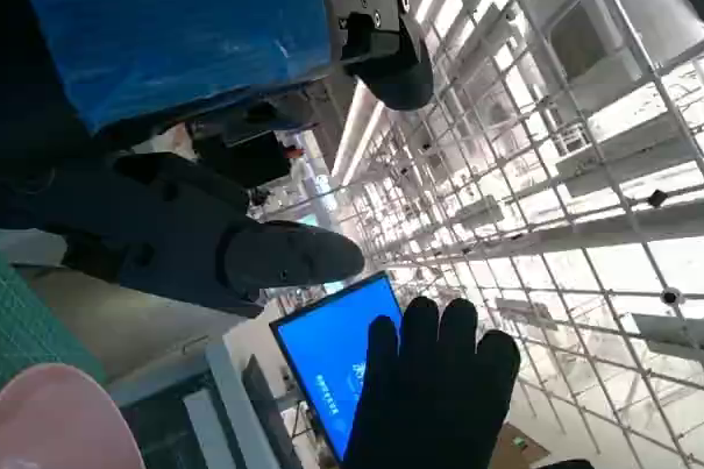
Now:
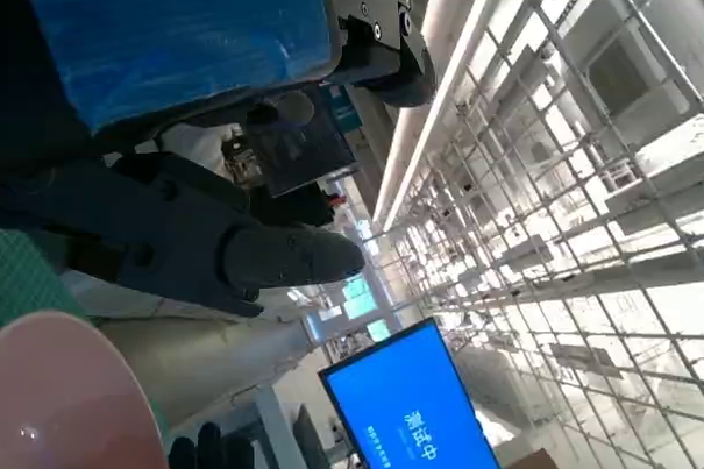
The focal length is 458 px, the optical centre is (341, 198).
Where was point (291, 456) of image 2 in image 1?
[240, 404]
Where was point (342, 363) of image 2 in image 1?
[295, 315]
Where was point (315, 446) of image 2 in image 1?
[265, 393]
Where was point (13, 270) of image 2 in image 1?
out of view
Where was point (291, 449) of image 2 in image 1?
[240, 398]
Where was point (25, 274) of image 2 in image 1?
out of view
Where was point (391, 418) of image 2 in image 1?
[340, 367]
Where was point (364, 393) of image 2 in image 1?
[315, 344]
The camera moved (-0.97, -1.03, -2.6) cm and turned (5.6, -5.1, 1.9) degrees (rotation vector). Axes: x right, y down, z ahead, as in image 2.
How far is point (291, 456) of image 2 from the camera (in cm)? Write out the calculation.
Same point in image 1: (240, 404)
Lens distortion: small
Without the rotation = (240, 404) rotated by (-5.6, 5.1, -1.9) degrees = (286, 460)
Disparity in x = 286 - 291 = -5 px, too small to triangulate
Depth by eye ≈ 104.2 cm
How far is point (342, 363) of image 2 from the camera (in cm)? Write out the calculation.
Same point in image 1: (295, 315)
Lens distortion: small
Without the rotation = (295, 315) rotated by (-5.6, 5.1, -1.9) degrees = (340, 364)
Disparity in x = 340 - 342 = -2 px, too small to triangulate
Depth by eye ≈ 114.6 cm
